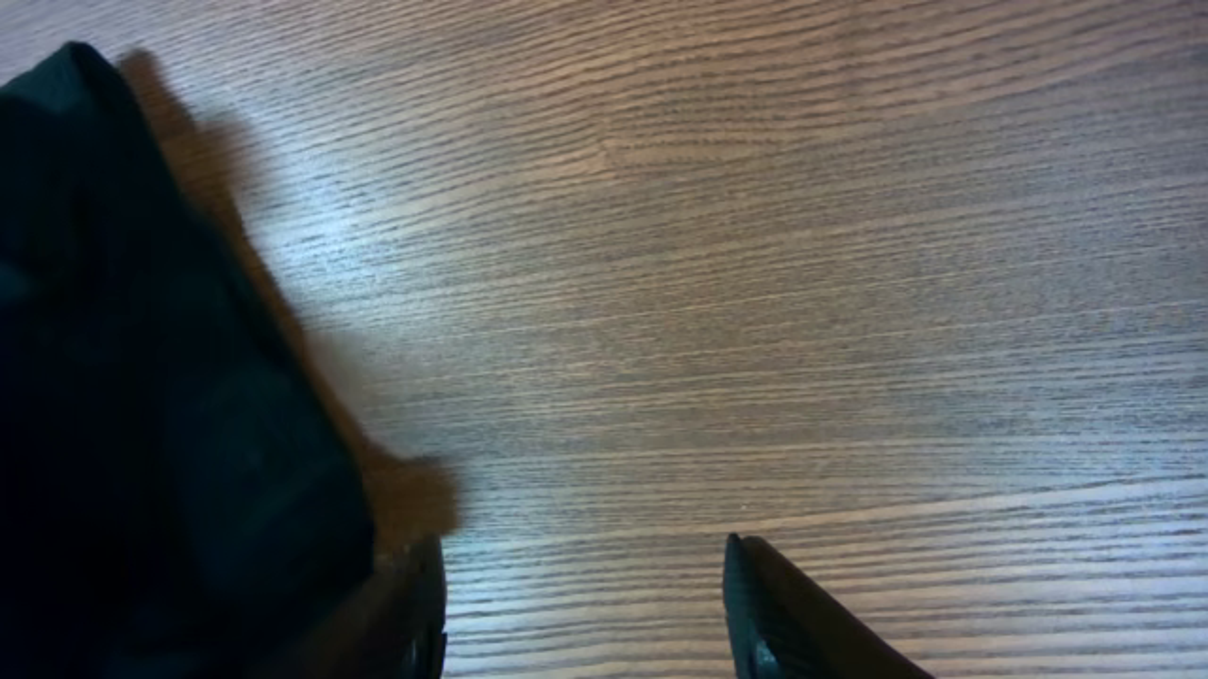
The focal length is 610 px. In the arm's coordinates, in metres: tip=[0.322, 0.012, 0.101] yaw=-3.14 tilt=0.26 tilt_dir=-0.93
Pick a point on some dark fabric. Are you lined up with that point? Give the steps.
Dark fabric: at (185, 536)
Where the gripper would land: (653, 369)
Error right in the image ≈ -0.172 m
Error up in the image ≈ -0.070 m
Image right, in the arm's axes = (cos(yaw), sin(yaw)) = (cos(-3.14), sin(-3.14)) = (-1.000, -0.002)
Image up, in the arm's axes = (-sin(yaw), cos(yaw)) = (0.002, -1.000)
Move = error right · image right + error up · image up = -0.172 · (-1.000, -0.002) + (-0.070) · (0.002, -1.000) = (0.172, 0.070) m
New position = tip + move = (0.322, 0.012) + (0.172, 0.070) = (0.494, 0.082) m
Distance to move = √(0.172² + 0.070²) = 0.186 m
Lined up (within 0.02 m)? 0.186 ≥ 0.02, so no
